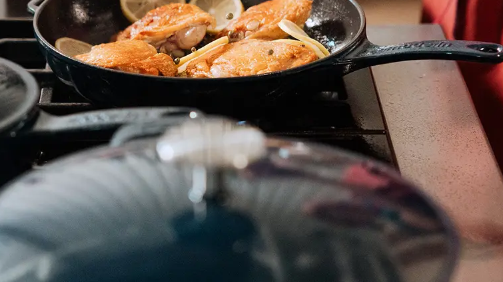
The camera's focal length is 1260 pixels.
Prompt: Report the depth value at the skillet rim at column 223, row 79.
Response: 0.965 metres

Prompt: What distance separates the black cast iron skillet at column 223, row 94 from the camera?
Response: 0.973 metres

